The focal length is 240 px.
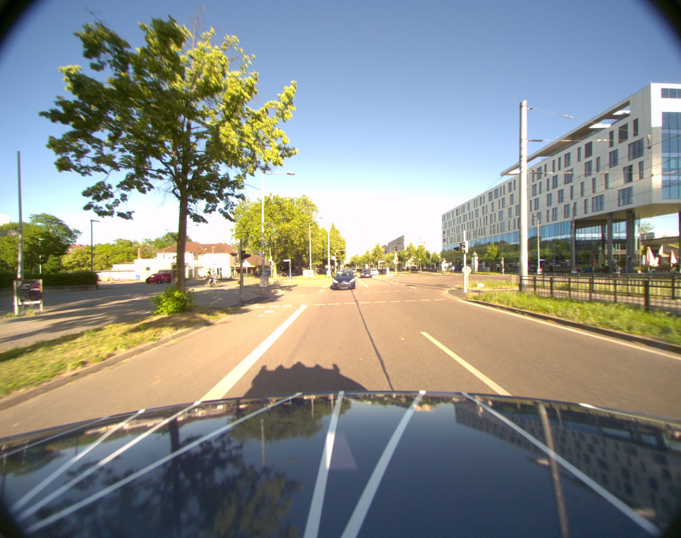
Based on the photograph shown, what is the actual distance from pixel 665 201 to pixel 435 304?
52.7m

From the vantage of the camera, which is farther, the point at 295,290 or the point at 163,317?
the point at 295,290

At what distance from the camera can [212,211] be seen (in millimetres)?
9790

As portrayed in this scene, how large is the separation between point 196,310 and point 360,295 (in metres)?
9.12

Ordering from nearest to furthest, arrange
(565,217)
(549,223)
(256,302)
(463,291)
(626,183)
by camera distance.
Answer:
1. (256,302)
2. (463,291)
3. (626,183)
4. (565,217)
5. (549,223)

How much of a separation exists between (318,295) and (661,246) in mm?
85746

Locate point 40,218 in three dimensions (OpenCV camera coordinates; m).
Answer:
(-100.64, -17.81, 79.83)

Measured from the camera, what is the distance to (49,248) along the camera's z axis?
94.6 ft

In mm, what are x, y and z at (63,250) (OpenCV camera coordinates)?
(-35240, -2681, 30341)

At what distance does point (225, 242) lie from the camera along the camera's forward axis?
223ft

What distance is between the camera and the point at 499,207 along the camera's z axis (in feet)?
229

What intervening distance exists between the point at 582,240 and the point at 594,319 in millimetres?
60769

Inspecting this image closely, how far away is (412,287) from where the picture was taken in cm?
1841

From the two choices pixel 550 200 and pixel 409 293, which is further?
pixel 550 200

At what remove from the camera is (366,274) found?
40180mm

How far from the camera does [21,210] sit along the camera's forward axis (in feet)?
55.0

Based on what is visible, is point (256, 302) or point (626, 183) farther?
point (626, 183)

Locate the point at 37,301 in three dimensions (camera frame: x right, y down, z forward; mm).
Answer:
(-11058, 1092, 8701)

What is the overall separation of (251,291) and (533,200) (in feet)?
224

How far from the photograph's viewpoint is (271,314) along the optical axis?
9.47 meters

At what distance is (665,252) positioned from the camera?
5480 cm

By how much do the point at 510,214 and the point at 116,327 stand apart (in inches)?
3187

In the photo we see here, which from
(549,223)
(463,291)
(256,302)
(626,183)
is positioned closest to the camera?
(256,302)
